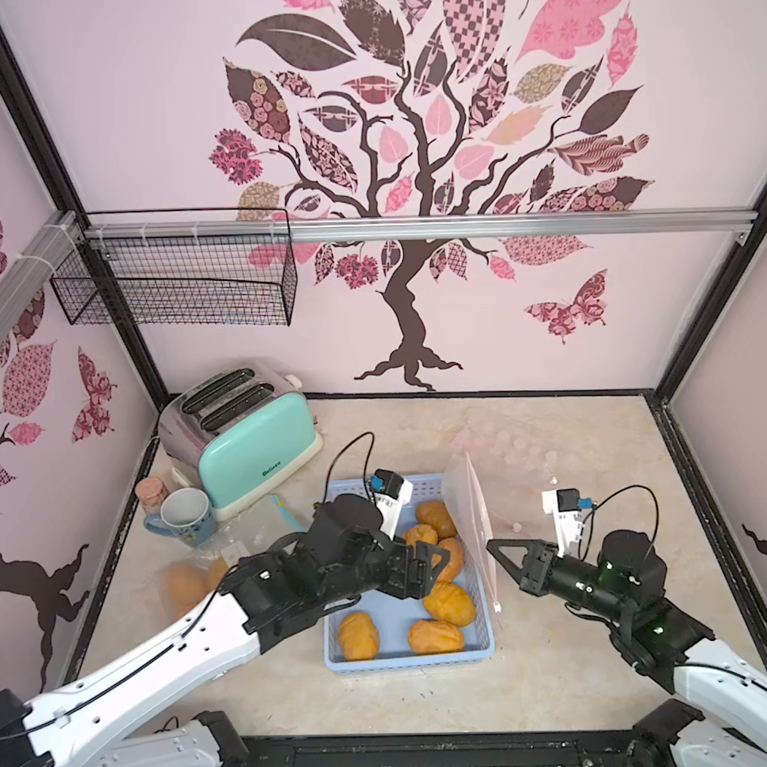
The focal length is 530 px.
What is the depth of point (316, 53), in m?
0.76
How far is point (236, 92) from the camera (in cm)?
79.1
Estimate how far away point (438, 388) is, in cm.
126.9
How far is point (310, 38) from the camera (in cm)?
74.0
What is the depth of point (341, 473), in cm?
109.6
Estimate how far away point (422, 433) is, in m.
1.17
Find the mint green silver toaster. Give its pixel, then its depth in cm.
(237, 431), 92.6 cm
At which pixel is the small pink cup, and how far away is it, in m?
(151, 491), 0.932 m
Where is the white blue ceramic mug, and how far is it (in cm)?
(185, 515), 97.3 cm
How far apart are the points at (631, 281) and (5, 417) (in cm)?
113.2
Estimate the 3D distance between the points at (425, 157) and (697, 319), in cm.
66.1
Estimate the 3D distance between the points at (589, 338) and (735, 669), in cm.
79.7
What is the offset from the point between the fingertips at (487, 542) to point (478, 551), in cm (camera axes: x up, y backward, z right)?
-1.2, 0.1, -1.3
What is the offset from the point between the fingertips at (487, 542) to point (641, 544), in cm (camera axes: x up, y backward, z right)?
2.4, 14.5, 15.3
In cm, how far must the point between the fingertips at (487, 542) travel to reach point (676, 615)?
24.9
